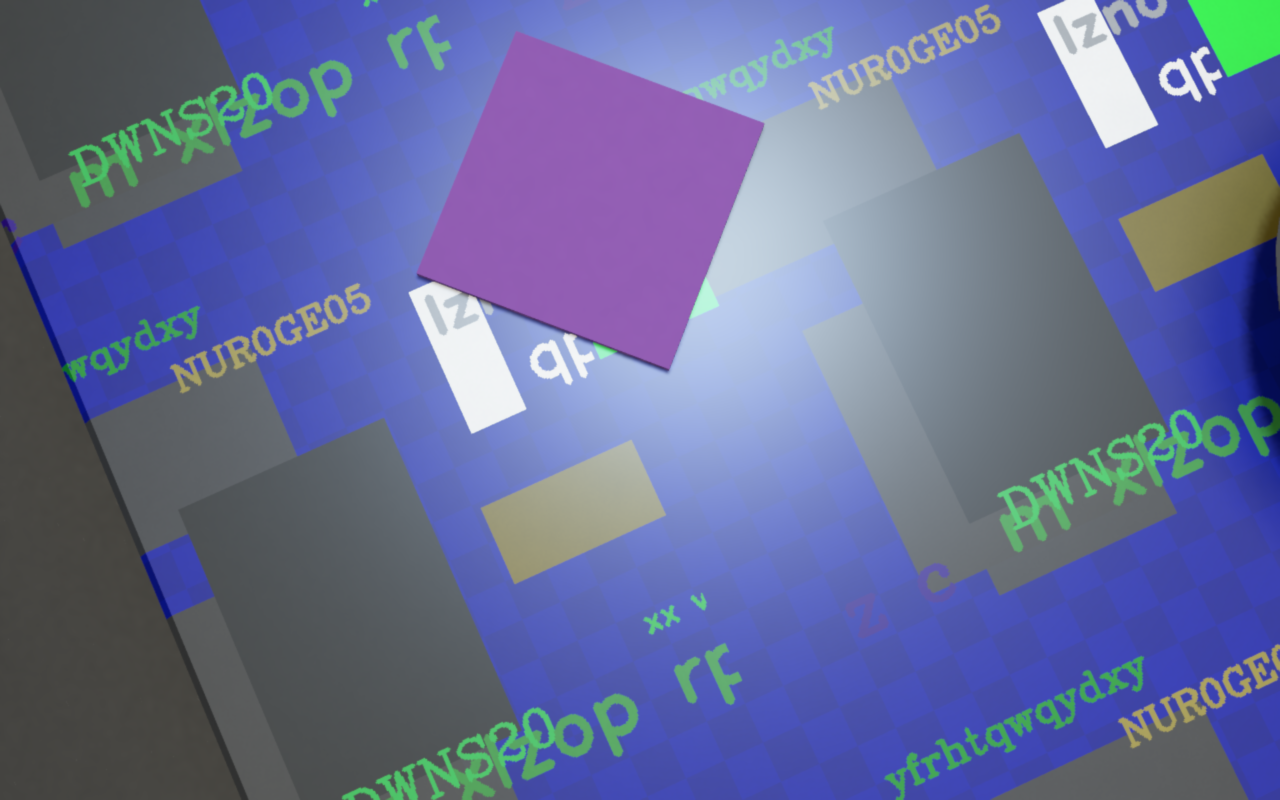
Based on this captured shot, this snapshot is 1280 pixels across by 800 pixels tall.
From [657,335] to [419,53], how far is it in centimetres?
9.1

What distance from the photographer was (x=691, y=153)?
44.9cm

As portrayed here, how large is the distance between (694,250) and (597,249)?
2.3cm

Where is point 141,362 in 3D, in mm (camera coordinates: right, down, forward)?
(-118, -9, 444)

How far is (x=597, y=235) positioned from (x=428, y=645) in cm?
10.5

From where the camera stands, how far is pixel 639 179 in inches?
17.62

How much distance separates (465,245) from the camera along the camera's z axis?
1.460 feet

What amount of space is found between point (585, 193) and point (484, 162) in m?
0.025

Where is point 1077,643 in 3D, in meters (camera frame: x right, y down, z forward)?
(0.102, 0.057, 0.434)

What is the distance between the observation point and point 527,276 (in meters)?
0.444

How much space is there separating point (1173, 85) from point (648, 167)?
5.10 inches

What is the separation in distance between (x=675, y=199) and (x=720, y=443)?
0.059 meters

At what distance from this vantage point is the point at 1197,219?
0.449 m

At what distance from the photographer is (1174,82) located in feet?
1.489

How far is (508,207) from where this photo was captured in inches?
17.58

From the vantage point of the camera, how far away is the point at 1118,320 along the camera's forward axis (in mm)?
445

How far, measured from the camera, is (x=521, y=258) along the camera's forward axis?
445 millimetres

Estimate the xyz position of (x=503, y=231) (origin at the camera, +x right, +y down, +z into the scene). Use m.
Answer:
(-0.033, -0.040, 0.446)
